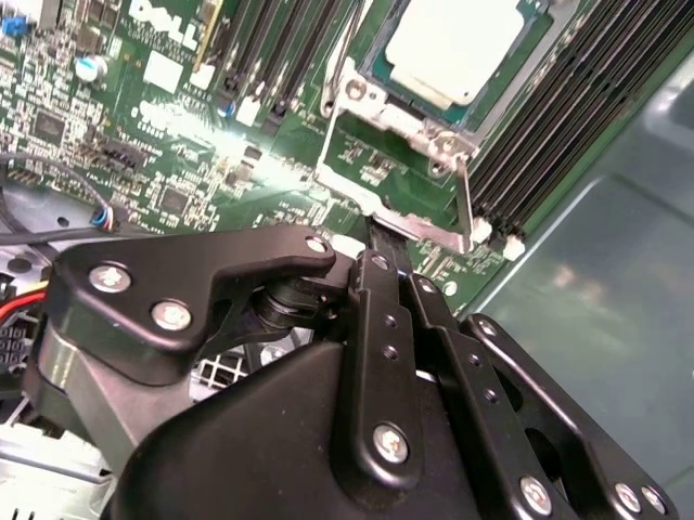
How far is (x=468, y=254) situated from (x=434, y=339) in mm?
130

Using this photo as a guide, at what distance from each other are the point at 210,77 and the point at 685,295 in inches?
7.15

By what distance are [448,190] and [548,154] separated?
0.047m

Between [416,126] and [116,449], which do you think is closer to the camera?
[116,449]

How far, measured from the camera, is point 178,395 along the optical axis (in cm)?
6.9

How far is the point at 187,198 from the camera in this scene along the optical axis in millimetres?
202

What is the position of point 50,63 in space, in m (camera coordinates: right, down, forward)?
(-0.119, -0.078, 0.171)

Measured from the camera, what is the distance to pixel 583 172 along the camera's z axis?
0.656ft

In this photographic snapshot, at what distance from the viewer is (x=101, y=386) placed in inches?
2.50

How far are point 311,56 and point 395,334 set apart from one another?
0.419 feet

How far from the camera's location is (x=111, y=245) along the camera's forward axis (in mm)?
76

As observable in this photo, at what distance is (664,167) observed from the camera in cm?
16.7

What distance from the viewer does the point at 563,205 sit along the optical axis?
0.680 feet

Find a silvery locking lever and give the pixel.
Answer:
(466, 195)

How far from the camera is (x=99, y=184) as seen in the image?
19.8 cm

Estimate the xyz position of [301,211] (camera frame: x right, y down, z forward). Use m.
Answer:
(-0.021, -0.022, 0.208)

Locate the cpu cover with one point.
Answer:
(363, 104)

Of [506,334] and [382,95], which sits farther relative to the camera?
[382,95]

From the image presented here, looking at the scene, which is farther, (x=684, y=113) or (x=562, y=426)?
(x=684, y=113)
